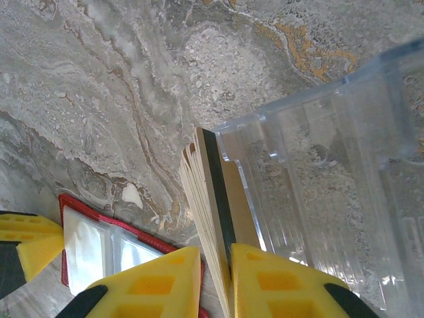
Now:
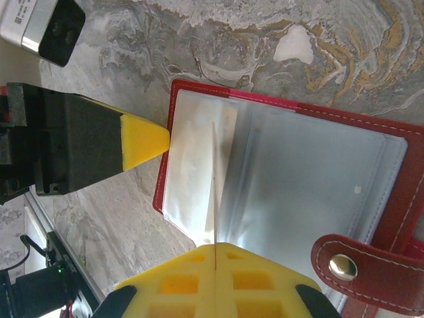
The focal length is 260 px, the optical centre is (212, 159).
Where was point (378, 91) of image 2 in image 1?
[175, 232]
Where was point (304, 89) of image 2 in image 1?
[141, 222]
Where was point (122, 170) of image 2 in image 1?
[25, 282]
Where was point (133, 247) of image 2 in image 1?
[53, 308]
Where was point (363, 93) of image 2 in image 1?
[169, 232]
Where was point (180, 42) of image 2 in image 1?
[59, 165]
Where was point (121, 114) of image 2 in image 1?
[17, 243]
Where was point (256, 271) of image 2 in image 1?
on the gripper
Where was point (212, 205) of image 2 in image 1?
hidden
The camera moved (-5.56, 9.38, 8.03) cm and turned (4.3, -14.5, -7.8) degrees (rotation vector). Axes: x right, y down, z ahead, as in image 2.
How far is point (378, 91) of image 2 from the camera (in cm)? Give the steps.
Match in image 1: (175, 232)
Lens distortion: small
Corrected for the turn = (175, 232) rotated by (-4.3, 14.5, 7.8) degrees = (230, 252)
Parallax in y = 252 − 91 = 161 px
Pixels from centre = 252 − 159 = 93 px
Depth = (focal length × move down − pixels from centre × move ahead) ÷ parallax = (260 × 9.38 − 93 × 8.03) ÷ 161 = (2438.8 − 746.79) ÷ 161 = 1692.01 ÷ 161 = 10.5 cm
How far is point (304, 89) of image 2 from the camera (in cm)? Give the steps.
Match in image 1: (141, 222)
Lens distortion: small
Corrected for the turn = (141, 222) rotated by (-4.3, 14.5, 7.8) degrees = (199, 234)
Parallax in y = 234 − 89 = 145 px
Pixels from centre = 234 − 159 = 75 px
Depth = (focal length × move down − pixels from centre × move ahead) ÷ parallax = (260 × 9.38 − 75 × 8.03) ÷ 145 = (2438.8 − 602.25) ÷ 145 = 1836.55 ÷ 145 = 12.7 cm
